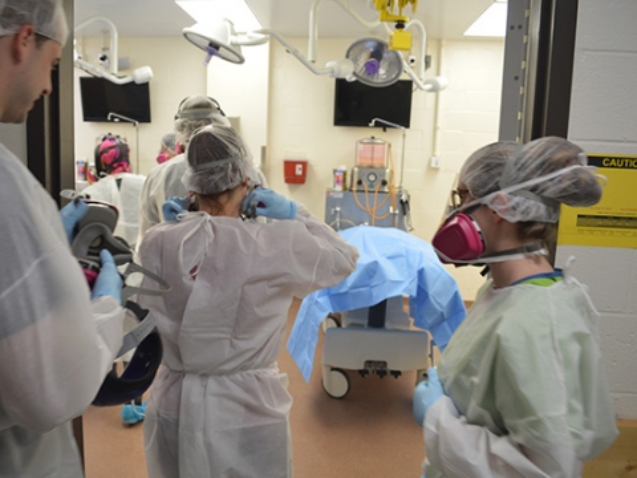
Measure longest side of the respirator mask @ column 473, row 240. In centimetres, please. A rough figure will do.

22 cm.

distance from camera to the respirator mask @ column 473, row 240 (centimetres)? A rough figure will do.

168 cm.

length the white hair net @ column 531, row 178 please
In centimetres, please. A rough figure will do.

27 cm.

how far away is the white hair net @ column 531, row 178 from the respirator mask @ column 473, row 240
In centimetres, please. A rough figure will do.

16 cm.

